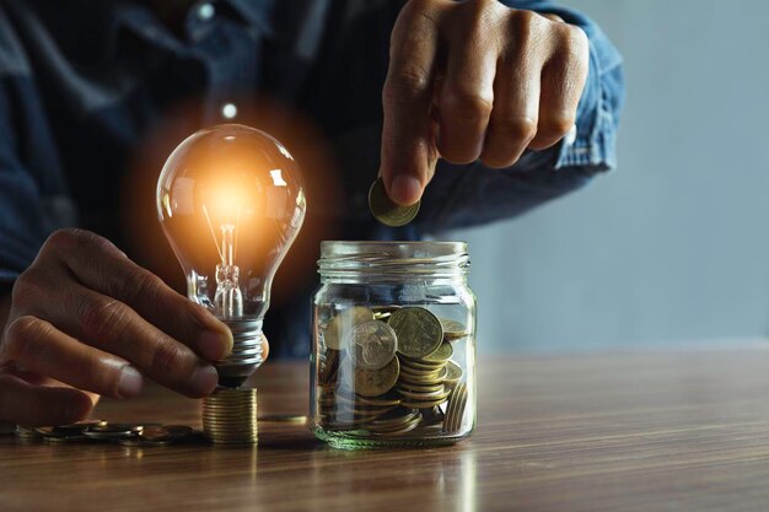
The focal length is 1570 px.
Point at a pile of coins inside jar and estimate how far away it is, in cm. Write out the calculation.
Position in the image: (391, 372)
Edges: (317, 366), (463, 378)
Span in pixels = sqrt((463 - 317)**2 + (378 - 366)**2) = 146 px
Physical span ~ 5.8 cm
Depth = focal length * physical span / span in pixels = 1570 * 5.8 / 146 = 62.4 cm
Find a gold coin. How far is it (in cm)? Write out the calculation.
Position in the image: (390, 206)
Edges: (369, 192), (410, 221)
Span in pixels = sqrt((410 - 369)**2 + (221 - 192)**2) = 50 px
Physical span ~ 2.2 cm
Depth = focal length * physical span / span in pixels = 1570 * 2.2 / 50 = 69.1 cm
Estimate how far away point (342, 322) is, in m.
0.639
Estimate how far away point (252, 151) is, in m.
0.665
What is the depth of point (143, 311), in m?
0.653
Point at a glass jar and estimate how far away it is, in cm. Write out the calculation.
Position in the image: (393, 345)
Edges: (388, 443), (398, 242)
Span in pixels = sqrt((398 - 388)**2 + (443 - 242)**2) = 201 px
Physical span ~ 8.2 cm
Depth = focal length * physical span / span in pixels = 1570 * 8.2 / 201 = 64.0 cm
